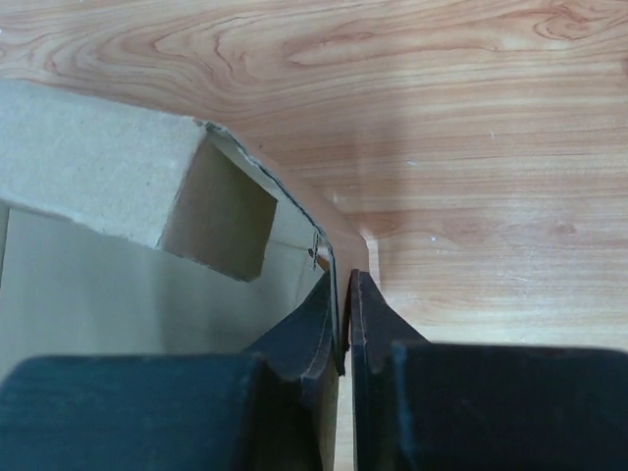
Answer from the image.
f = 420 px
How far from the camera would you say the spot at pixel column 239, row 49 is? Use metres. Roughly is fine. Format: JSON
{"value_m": 0.24}
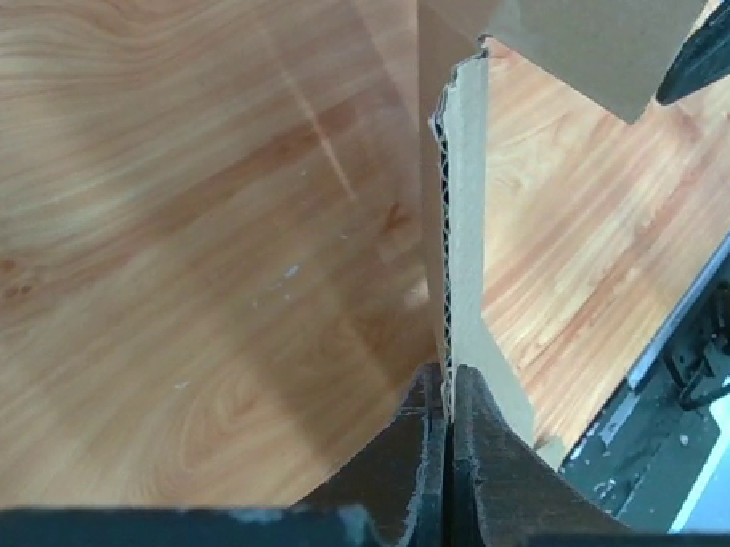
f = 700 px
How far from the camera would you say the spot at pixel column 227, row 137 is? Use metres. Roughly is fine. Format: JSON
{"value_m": 0.35}
